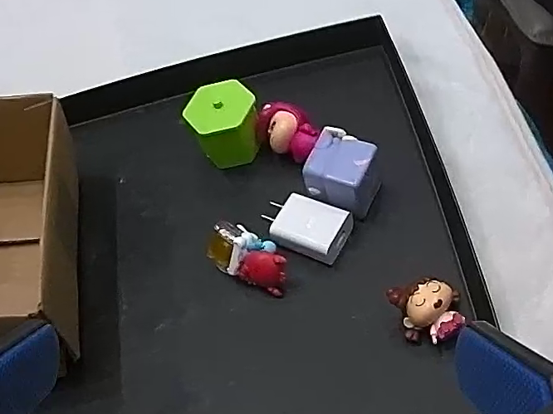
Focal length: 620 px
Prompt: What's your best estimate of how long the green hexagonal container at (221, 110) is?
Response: 6.1cm

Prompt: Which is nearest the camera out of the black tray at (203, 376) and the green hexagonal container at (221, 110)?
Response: the black tray

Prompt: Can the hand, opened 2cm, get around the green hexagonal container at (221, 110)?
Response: no

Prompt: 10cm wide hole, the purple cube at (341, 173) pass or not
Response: yes

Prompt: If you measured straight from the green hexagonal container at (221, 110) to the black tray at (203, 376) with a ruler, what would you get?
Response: 18.3cm

